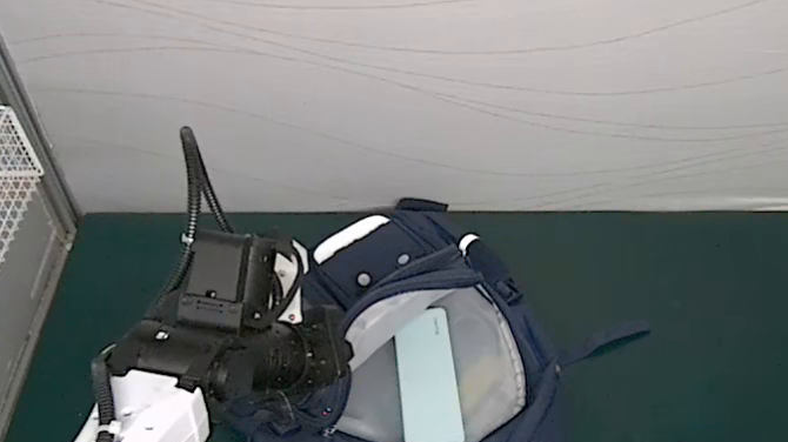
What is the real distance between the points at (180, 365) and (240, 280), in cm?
9.5
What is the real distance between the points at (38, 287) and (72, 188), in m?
0.149
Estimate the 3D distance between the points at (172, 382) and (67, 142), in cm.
74.8
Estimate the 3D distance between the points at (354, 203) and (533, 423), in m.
0.491
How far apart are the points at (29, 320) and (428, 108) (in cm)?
62.1
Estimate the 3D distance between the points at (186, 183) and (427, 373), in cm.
41.8
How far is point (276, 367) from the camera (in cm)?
69.6
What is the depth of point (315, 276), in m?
1.096
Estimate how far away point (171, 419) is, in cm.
54.1
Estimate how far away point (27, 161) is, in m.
0.808
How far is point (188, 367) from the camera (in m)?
0.567
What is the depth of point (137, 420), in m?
0.534
